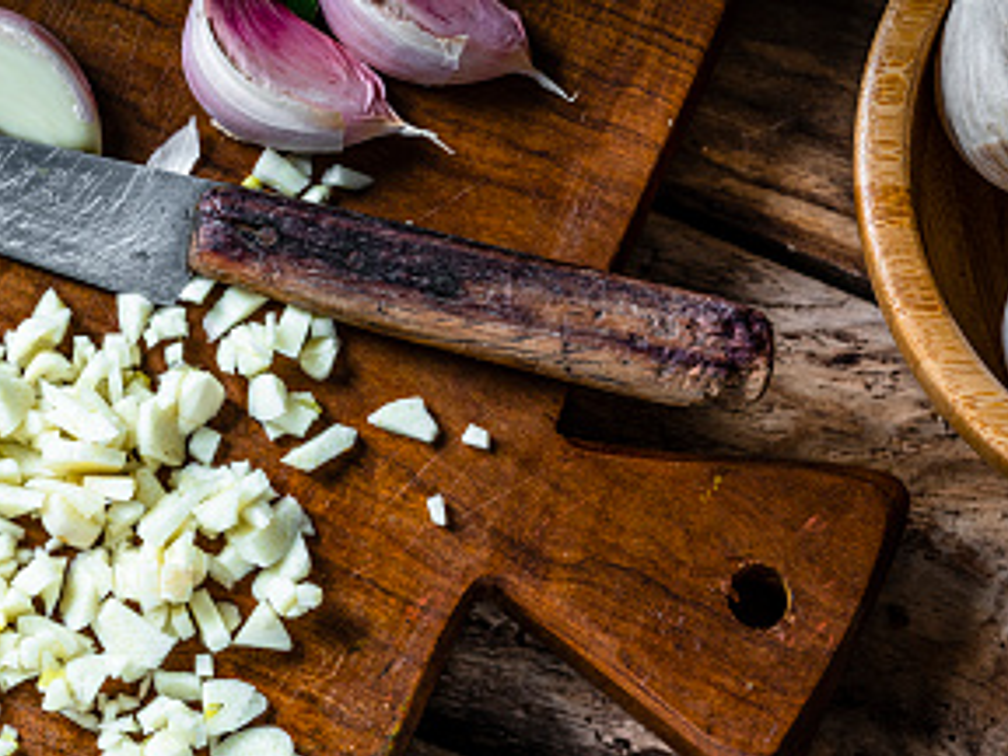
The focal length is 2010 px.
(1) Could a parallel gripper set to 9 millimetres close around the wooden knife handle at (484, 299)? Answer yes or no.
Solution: no
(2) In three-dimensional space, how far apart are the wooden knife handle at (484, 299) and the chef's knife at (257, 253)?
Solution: about 42 millimetres
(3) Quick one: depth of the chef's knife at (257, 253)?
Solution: about 369 millimetres
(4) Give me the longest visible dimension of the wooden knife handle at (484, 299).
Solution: about 108 millimetres
